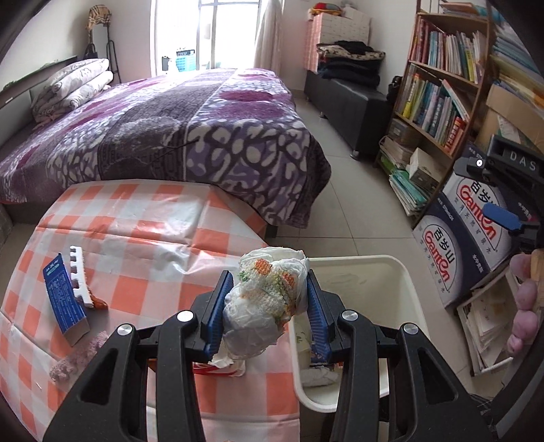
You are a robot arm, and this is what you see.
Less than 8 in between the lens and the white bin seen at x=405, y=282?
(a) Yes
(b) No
b
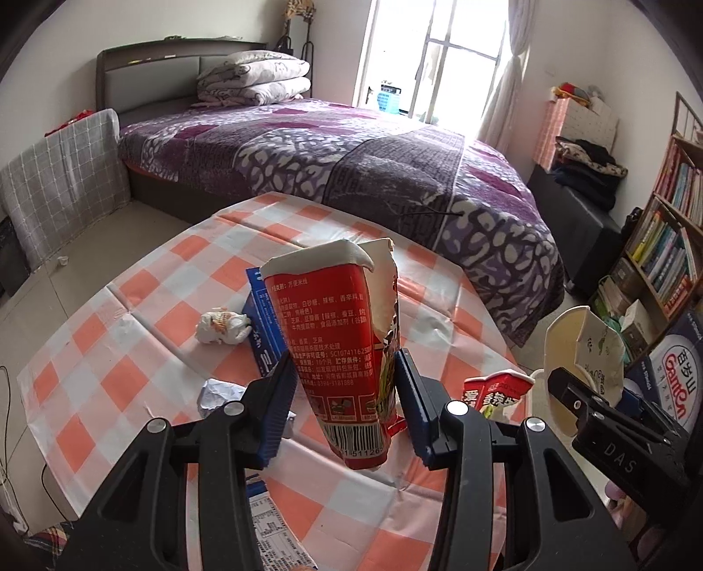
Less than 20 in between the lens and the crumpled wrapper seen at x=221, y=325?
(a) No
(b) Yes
b
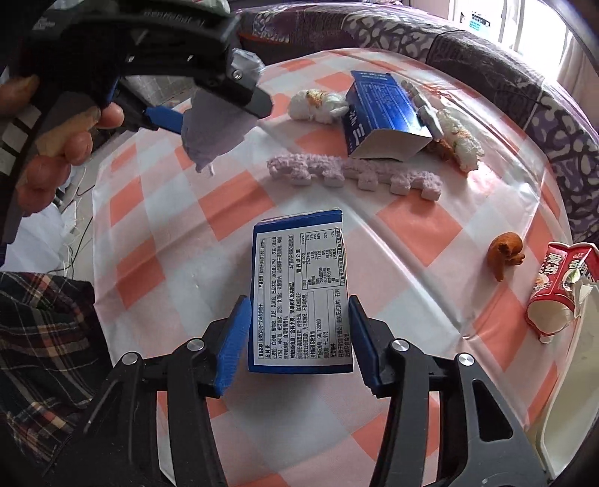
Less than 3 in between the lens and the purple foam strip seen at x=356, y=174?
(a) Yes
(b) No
b
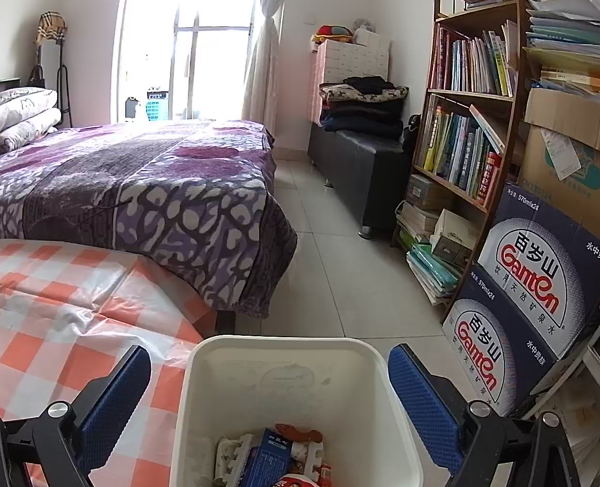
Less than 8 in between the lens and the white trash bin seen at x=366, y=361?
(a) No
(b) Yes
a
